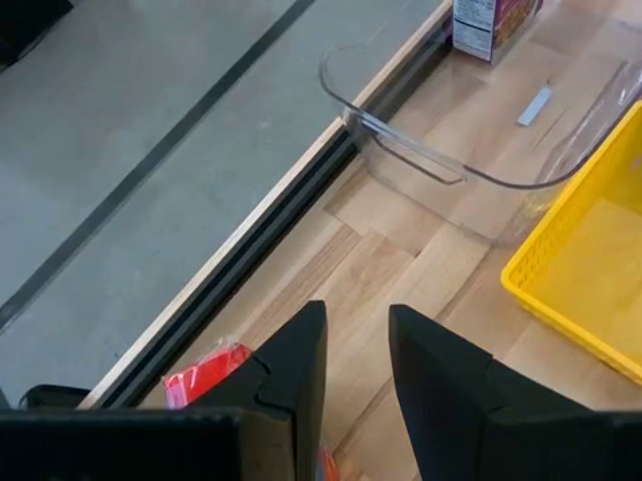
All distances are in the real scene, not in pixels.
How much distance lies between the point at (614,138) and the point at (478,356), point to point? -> 24.9 centimetres
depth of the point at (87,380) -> 128.4 centimetres
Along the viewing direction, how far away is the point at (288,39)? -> 165.1 centimetres
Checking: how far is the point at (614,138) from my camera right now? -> 25.9 centimetres
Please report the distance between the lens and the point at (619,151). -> 27.7 centimetres
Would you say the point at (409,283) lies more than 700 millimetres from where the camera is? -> No
